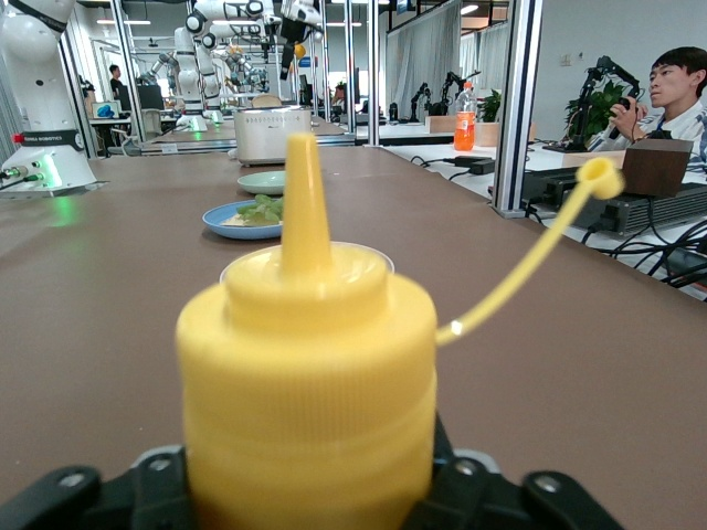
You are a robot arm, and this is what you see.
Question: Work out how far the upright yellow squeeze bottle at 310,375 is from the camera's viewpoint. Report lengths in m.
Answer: 0.081 m

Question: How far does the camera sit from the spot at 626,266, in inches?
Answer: 21.5 in

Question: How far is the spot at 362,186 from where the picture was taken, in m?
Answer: 1.064 m

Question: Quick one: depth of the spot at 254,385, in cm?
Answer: 8.2 cm

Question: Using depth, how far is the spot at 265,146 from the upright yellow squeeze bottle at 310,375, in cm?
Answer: 139.0 cm

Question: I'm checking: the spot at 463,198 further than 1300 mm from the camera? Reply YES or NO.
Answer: NO

